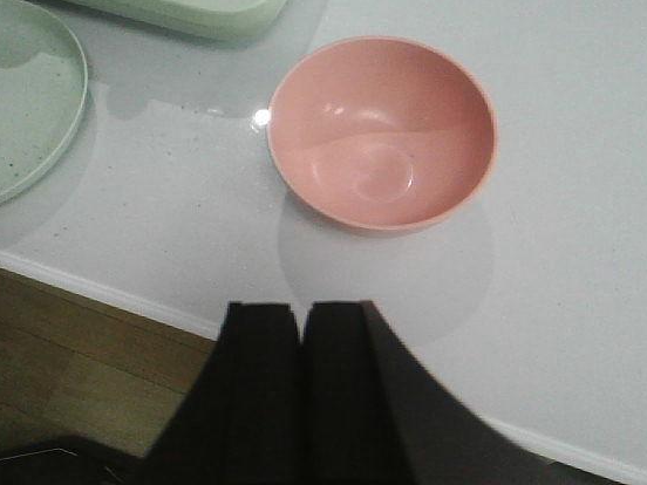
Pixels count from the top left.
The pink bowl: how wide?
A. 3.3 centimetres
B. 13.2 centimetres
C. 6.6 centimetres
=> B.
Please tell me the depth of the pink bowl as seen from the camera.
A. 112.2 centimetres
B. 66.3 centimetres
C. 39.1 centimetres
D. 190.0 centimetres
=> C.
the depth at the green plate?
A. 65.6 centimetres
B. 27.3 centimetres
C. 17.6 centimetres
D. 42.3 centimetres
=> D.
